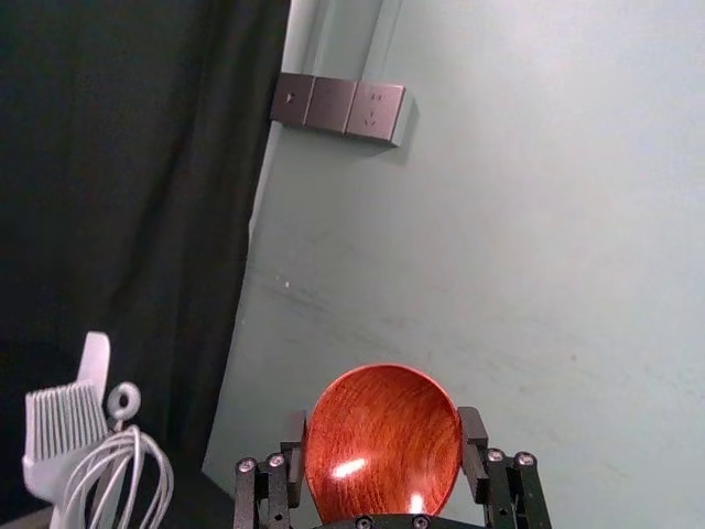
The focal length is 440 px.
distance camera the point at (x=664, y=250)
53.2 cm, roughly.
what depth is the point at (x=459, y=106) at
Maybe 66.0 cm.
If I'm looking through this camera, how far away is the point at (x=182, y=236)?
Somewhere near 81.2 cm.
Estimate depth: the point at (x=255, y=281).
87.7 cm or so.
